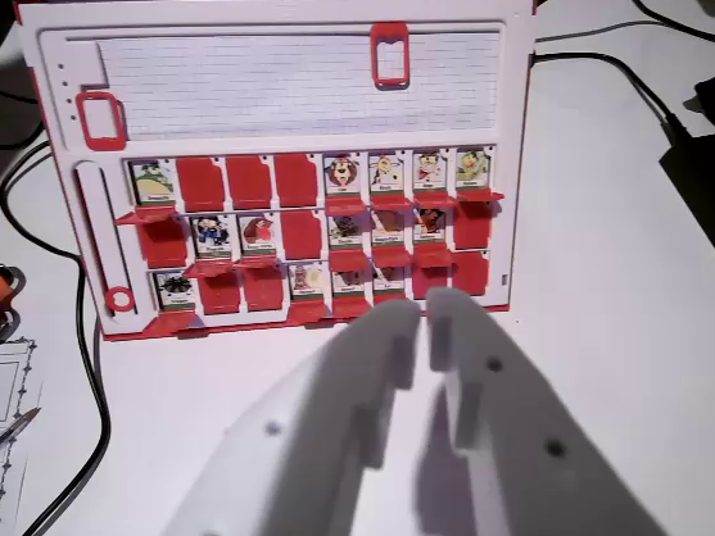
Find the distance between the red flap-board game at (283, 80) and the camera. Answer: Approximately 28.0 cm.
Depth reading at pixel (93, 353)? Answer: Approximately 34.2 cm.
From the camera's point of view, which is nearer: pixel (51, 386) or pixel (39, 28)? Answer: Pixel (39, 28).
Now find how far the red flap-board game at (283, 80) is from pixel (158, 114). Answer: Approximately 8.1 cm.
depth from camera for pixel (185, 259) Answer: Approximately 32.0 cm.
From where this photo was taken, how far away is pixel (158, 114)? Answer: Approximately 28.3 cm.
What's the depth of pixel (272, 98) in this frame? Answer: Approximately 28.4 cm.
